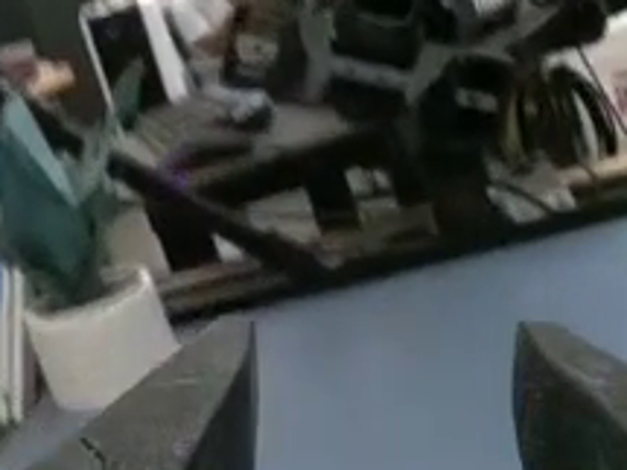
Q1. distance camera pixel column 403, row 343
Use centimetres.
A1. 65.8 centimetres.

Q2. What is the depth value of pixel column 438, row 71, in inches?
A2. 24.1 inches.

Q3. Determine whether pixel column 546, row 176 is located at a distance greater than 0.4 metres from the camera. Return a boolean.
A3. True

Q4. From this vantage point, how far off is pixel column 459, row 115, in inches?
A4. 24.8 inches.

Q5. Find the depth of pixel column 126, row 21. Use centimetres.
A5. 204.8 centimetres.

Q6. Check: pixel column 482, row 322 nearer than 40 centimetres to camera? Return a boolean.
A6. False

